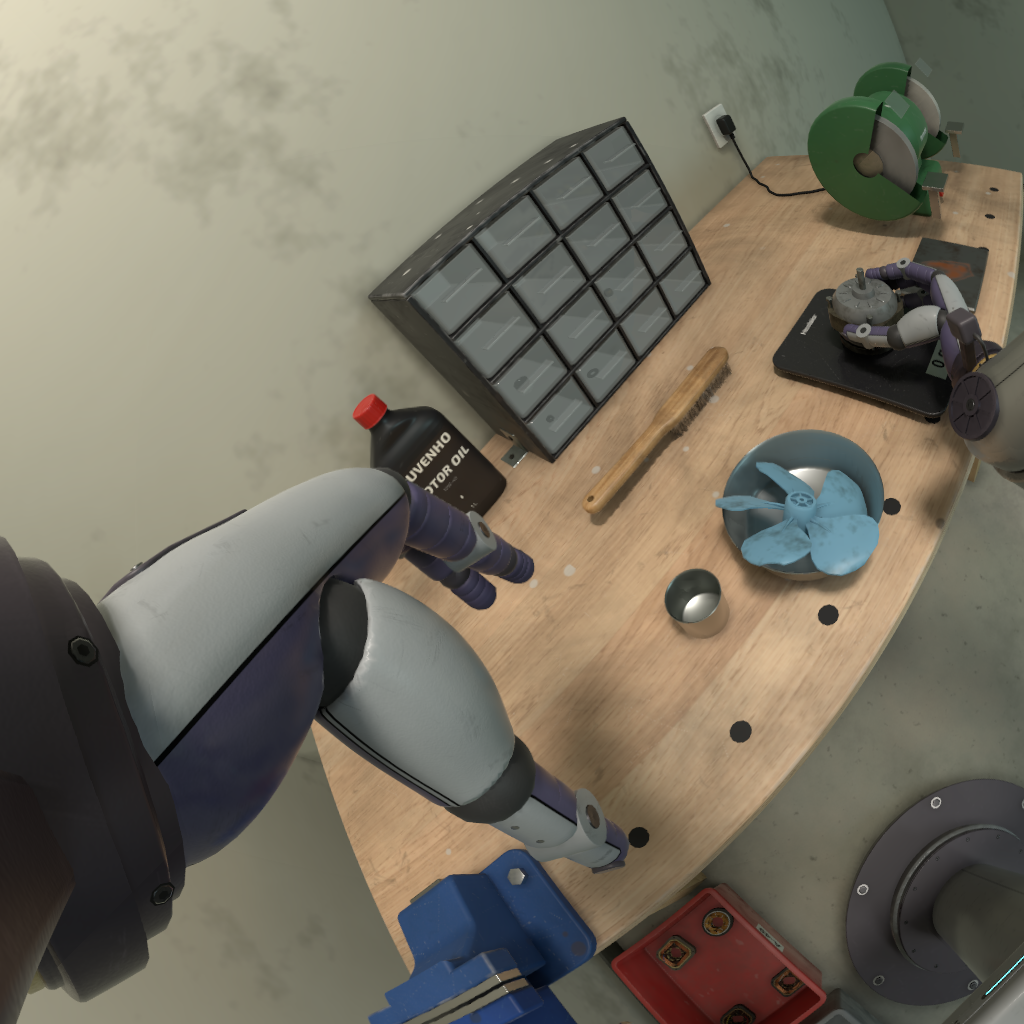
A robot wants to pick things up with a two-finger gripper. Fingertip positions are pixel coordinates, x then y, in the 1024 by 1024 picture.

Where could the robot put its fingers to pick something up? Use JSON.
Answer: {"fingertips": [[705, 600], [719, 654]]}

